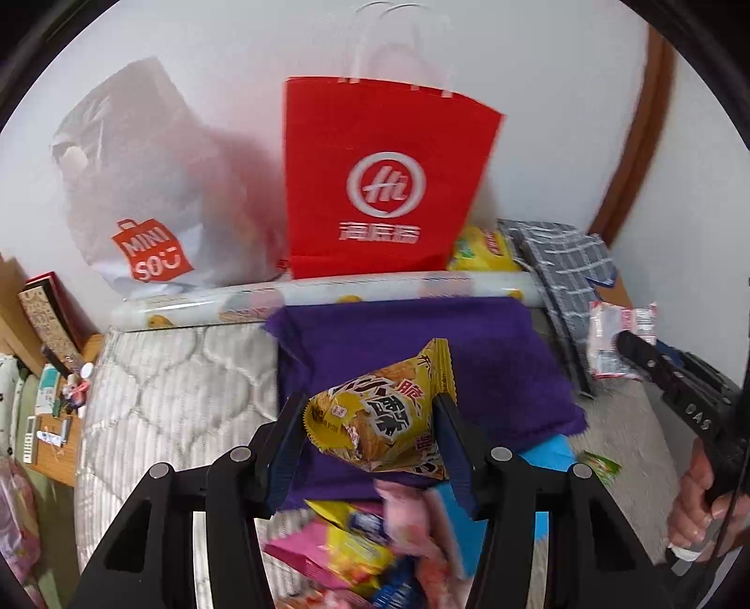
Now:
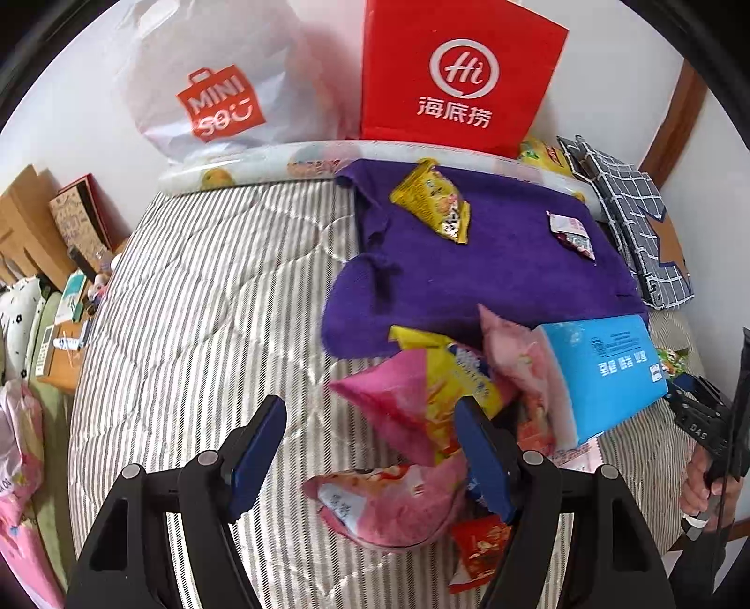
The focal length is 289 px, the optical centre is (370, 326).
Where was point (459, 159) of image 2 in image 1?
[382, 290]
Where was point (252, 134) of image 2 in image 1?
[184, 280]
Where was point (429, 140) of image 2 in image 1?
[354, 267]
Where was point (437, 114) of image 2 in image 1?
[360, 237]
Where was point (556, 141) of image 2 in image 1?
[496, 224]
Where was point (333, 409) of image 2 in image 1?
hidden
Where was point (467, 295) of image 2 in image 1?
hidden
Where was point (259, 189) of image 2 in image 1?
[198, 331]
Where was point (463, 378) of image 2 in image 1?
[356, 547]
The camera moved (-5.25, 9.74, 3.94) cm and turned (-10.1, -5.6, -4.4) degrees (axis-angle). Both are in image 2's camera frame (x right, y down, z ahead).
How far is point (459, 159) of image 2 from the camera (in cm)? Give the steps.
Match in image 1: (382, 290)
Lens distortion: too large to triangulate
Estimated depth ~ 29.0 cm
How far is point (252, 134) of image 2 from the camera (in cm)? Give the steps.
Match in image 1: (184, 280)
Lens distortion: too large to triangulate
Estimated depth ~ 25.9 cm
